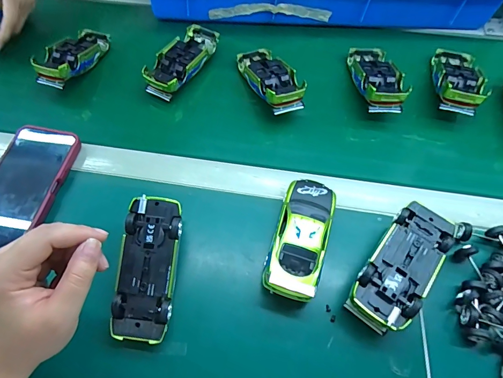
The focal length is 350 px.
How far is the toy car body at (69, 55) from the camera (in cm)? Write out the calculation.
Endpoints: (36, 81), (106, 34)
Actual size: about 12.3 cm
Size in pixels = sqrt((106 - 36)^2 + (81 - 34)^2) = 84 px
Distance = focal length * actual size / size in pixels = 350 * 12.3 / 84 = 51.2 cm
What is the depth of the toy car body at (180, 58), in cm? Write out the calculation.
Endpoints: (210, 29), (148, 93)
Actual size: about 12.7 cm
Size in pixels = sqrt((210 - 148)^2 + (93 - 29)^2) = 89 px
Distance = focal length * actual size / size in pixels = 350 * 12.7 / 89 = 49.9 cm
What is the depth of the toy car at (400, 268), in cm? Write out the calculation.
Endpoints: (436, 213), (369, 327)
Actual size: about 12.7 cm
Size in pixels = sqrt((436 - 369)^2 + (327 - 213)^2) = 132 px
Distance = focal length * actual size / size in pixels = 350 * 12.7 / 132 = 33.7 cm
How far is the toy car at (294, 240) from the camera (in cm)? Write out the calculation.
Endpoints: (318, 181), (284, 296)
Actual size: about 12.2 cm
Size in pixels = sqrt((318 - 284)^2 + (296 - 181)^2) = 120 px
Distance = focal length * actual size / size in pixels = 350 * 12.2 / 120 = 35.6 cm
